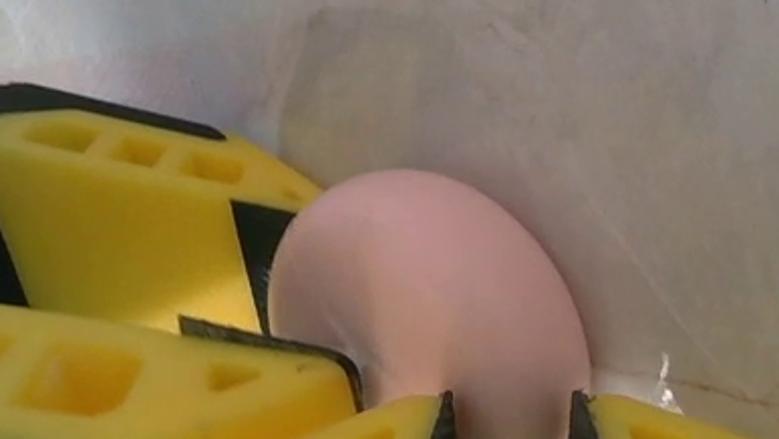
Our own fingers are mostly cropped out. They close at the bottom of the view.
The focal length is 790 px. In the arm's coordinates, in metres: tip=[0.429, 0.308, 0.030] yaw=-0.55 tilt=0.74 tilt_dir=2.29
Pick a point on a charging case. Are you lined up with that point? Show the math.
Charging case: at (437, 286)
Spot straight below the gripper: (513, 434)
Error right in the image ≈ -0.009 m
Error up in the image ≈ 0.017 m
Image right, in the arm's axes = (cos(yaw), sin(yaw)) = (cos(-0.55), sin(-0.55)) = (0.853, -0.523)
Image up, in the arm's axes = (-sin(yaw), cos(yaw)) = (0.523, 0.853)
Move = error right × image right + error up × image up = -0.009 × (0.853, -0.523) + 0.017 × (0.523, 0.853) = (0.001, 0.019) m
Target = tip + move = (0.429, 0.308) + (0.001, 0.019) = (0.430, 0.327) m
Distance to move = √(0.001² + 0.019²) = 0.019 m
Lined up (within 0.02 m)? 0.019 < 0.02, so yes
